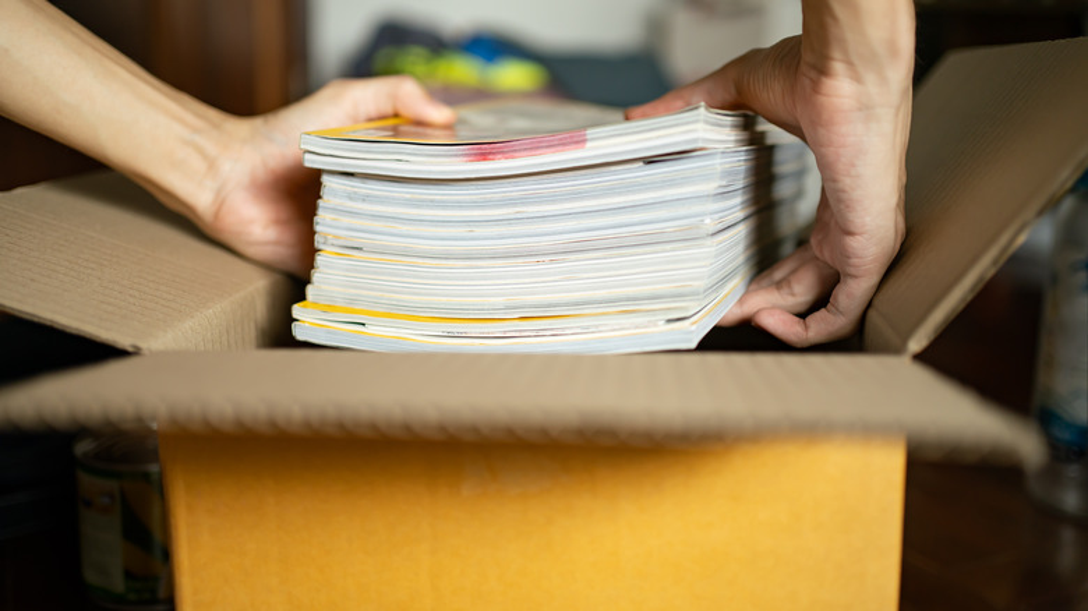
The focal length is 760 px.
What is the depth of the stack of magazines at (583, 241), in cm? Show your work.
Opposite edges: (314, 219), (810, 219)
Physical span ~ 36.0 cm
Apparent span = 810 - 314 = 496 px
Depth = focal length * physical span / apparent span = 760 * 36.0 / 496 = 55.2 cm
